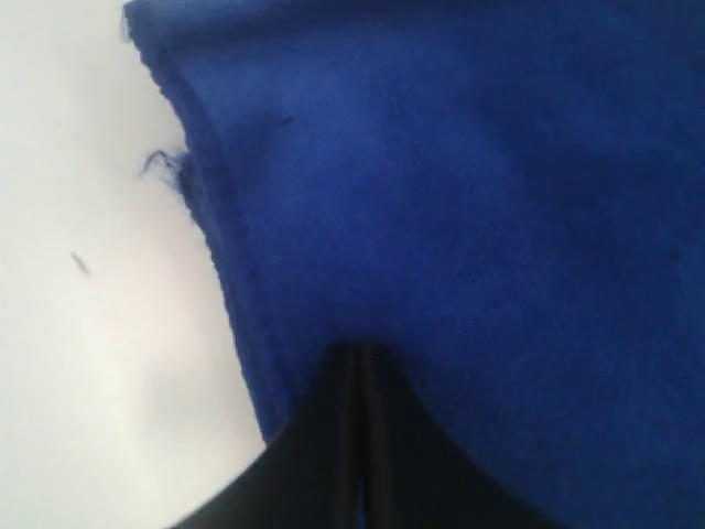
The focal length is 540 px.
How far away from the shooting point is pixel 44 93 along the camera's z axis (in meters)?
0.14

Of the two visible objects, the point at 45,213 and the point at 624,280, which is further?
the point at 45,213

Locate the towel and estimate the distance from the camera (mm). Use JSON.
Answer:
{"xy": [463, 198], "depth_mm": 117}

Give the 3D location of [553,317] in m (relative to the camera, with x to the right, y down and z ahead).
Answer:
(0.043, 0.016, 0.115)

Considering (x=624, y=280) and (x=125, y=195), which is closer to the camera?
(x=624, y=280)

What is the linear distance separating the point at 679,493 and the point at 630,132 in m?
0.07

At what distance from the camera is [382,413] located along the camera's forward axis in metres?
0.09

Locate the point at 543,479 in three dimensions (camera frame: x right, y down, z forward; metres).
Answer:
(0.039, 0.049, 0.112)

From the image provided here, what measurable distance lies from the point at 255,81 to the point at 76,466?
102 mm

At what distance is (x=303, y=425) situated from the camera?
8.3 cm

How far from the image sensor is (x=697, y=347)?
0.368 feet

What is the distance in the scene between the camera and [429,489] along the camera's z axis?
0.07m

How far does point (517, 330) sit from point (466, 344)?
0.01 m

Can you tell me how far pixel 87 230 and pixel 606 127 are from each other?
12.3 centimetres

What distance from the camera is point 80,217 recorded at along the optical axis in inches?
5.33

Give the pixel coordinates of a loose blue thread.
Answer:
(160, 154)

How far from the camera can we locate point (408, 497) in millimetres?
65

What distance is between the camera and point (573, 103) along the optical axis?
4.64 inches
